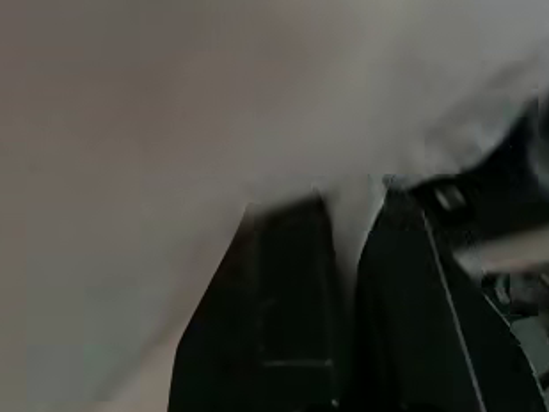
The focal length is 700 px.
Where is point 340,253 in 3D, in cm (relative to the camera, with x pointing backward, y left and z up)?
(-7.3, -0.7, -0.5)

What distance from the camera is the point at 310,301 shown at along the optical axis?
6.6cm

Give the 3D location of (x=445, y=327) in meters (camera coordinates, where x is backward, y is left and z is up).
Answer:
(-0.065, -0.015, -0.011)

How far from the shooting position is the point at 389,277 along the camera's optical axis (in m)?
0.07

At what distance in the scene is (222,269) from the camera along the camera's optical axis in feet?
0.24

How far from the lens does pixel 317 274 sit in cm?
6.8

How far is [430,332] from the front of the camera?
6.4 centimetres

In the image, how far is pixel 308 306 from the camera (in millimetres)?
65

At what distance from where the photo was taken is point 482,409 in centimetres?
6.0

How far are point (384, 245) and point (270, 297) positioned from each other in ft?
0.04

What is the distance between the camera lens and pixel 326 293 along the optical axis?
0.218 feet

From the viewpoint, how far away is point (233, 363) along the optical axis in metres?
0.06

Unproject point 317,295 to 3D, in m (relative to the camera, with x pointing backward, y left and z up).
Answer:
(-0.066, -0.004, -0.008)
